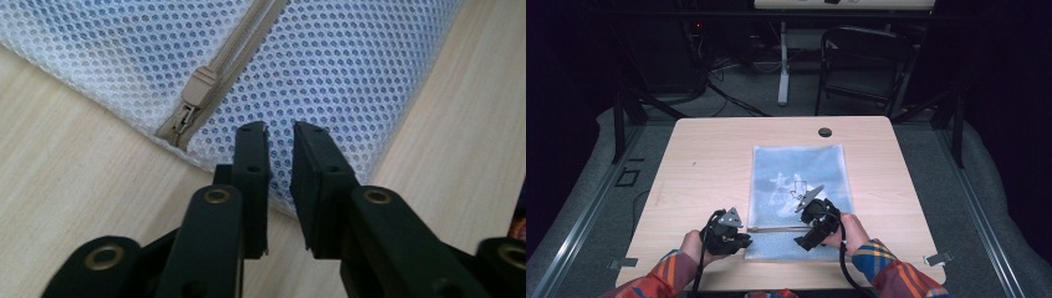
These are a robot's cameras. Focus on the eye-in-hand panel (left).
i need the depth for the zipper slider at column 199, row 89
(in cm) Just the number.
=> 12.9
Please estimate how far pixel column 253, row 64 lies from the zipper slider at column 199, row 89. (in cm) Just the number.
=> 2.8
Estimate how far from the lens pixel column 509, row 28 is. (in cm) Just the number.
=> 17.6
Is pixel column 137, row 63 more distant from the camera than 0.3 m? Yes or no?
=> no
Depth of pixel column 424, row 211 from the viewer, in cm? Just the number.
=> 14.3
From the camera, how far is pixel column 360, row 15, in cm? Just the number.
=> 15.2
